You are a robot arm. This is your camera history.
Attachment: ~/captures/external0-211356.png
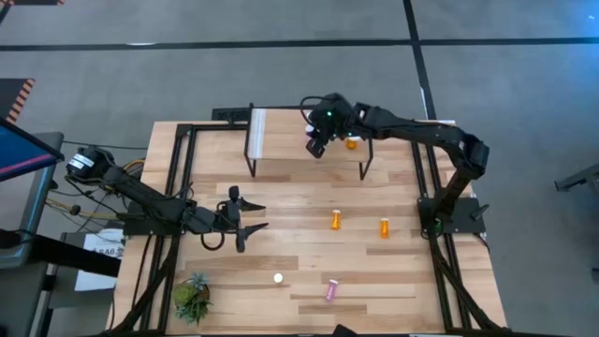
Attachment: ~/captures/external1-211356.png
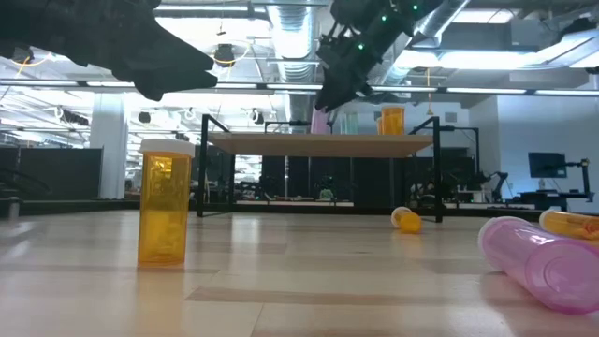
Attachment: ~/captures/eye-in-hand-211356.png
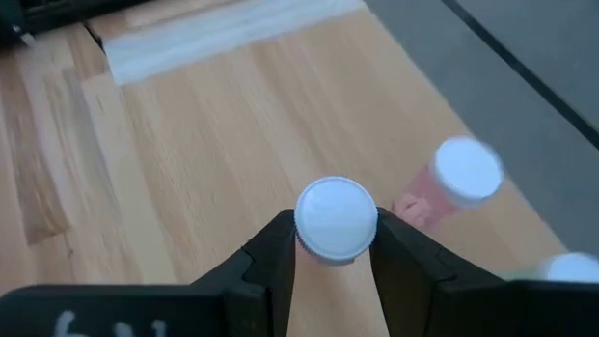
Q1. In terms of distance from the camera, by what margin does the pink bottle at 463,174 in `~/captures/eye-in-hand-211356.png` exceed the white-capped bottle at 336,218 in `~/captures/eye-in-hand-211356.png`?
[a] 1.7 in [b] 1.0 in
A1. b

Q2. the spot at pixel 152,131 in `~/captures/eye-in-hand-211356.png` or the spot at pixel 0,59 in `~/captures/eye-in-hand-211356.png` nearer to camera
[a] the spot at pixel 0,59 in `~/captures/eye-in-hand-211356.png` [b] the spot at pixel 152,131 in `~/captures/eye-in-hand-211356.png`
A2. b

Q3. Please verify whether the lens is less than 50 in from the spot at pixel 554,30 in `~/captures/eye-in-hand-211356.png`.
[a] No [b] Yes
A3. a

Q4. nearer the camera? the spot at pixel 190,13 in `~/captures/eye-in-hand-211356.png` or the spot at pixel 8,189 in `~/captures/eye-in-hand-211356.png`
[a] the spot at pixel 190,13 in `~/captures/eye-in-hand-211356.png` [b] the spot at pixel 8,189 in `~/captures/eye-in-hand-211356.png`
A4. a

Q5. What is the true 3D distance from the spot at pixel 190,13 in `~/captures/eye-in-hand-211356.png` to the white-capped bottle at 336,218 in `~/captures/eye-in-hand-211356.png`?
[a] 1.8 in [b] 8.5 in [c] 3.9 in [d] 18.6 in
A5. b

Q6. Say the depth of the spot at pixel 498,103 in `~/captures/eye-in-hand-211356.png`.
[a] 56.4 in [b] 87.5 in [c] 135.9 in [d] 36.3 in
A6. a

